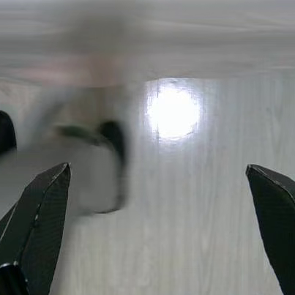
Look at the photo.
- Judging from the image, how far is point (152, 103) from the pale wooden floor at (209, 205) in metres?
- Approx. 0.25 metres.
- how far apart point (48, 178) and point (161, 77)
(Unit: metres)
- Approx. 0.55 metres.
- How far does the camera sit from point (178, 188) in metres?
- Approx. 0.64 metres.
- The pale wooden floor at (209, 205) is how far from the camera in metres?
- Approx. 0.65 metres.
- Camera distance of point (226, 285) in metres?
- Approx. 0.68 metres.
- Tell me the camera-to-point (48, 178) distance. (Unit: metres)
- Approx. 0.09 metres.
